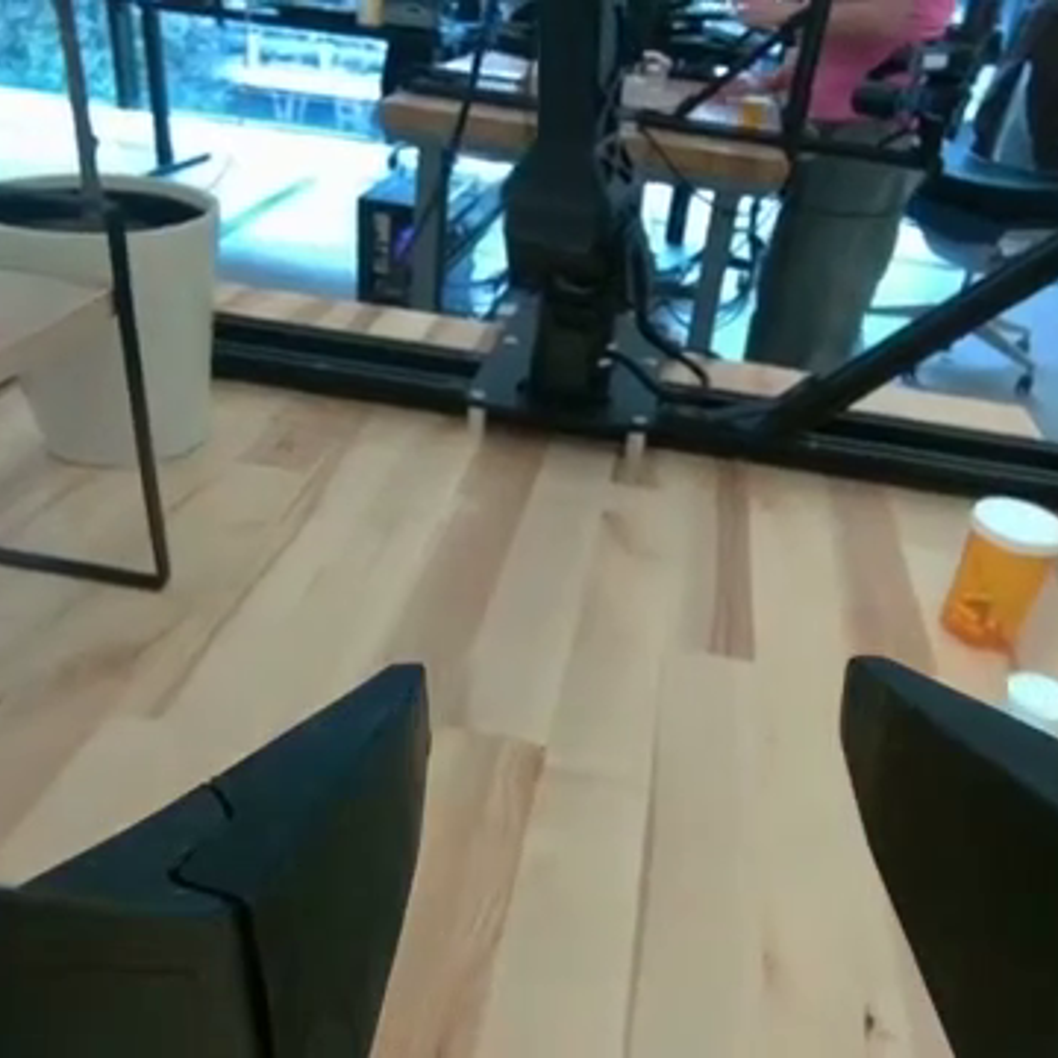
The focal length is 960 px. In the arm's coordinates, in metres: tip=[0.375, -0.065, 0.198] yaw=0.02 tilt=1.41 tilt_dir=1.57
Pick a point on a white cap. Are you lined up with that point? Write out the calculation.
White cap: pixel (1012, 524)
Spot straight below the gripper: below the image
Error right in the image ≈ 0.234 m
Error up in the image ≈ 0.324 m
Image right, in the arm's axes = (cos(yaw), sin(yaw)) = (cos(0.02), sin(0.02)) = (1.000, 0.020)
Image up, in the arm's axes = (-sin(yaw), cos(yaw)) = (-0.020, 1.000)
Move = error right × image right + error up × image up = 0.234 × (1.000, 0.020) + 0.324 × (-0.020, 1.000) = (0.228, 0.329) m
New position = tip + move = (0.375, -0.065) + (0.228, 0.329) = (0.603, 0.264) m
Length of the move = √(0.228² + 0.329²) = 0.400 m
Lined up (within 0.02 m)? 0.400 ≥ 0.02, so no
